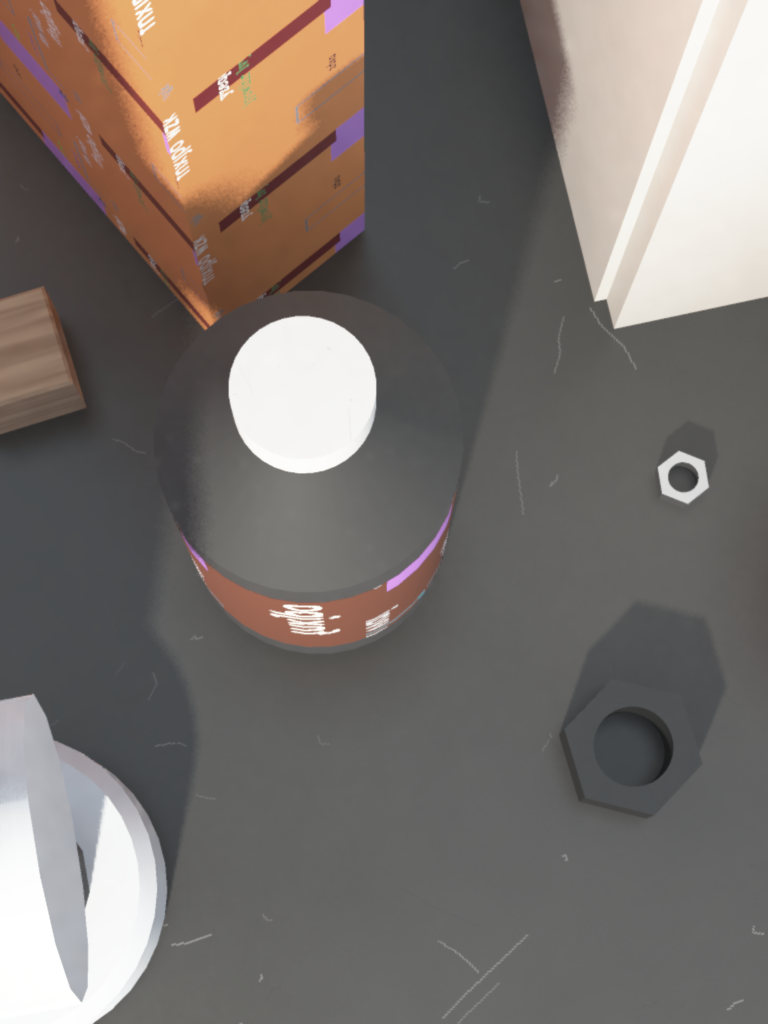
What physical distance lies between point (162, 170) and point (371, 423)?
0.255 feet

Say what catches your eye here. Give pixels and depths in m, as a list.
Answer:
- nut [689,465]: 0.583 m

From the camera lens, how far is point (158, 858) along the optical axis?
548mm

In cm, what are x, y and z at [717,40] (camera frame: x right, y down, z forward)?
(6.5, -9.1, 41.4)

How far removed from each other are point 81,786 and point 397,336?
0.146m

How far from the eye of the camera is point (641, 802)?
0.553 m

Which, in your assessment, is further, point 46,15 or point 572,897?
point 572,897

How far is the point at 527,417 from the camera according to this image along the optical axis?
1.938ft

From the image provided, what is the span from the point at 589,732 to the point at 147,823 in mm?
117

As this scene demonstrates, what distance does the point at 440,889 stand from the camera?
0.566 metres

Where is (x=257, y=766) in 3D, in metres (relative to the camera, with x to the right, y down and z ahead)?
(-0.034, 0.068, 0.571)

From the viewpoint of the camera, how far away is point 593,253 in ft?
1.910

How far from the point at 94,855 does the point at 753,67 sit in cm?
25.2

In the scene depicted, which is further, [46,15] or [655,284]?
[655,284]

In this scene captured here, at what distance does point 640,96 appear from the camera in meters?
0.478

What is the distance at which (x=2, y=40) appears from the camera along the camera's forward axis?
534 mm

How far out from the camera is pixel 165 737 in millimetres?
573

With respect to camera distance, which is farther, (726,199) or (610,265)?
(610,265)
